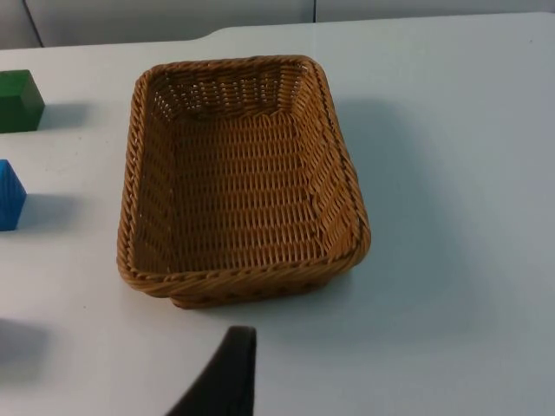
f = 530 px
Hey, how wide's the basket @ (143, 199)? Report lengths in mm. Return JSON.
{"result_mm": 199}

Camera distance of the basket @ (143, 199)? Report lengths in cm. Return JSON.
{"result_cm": 45.1}

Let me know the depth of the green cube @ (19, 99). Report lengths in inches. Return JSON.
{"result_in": 22.8}

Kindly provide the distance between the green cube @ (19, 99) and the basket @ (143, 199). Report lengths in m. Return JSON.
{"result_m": 0.237}

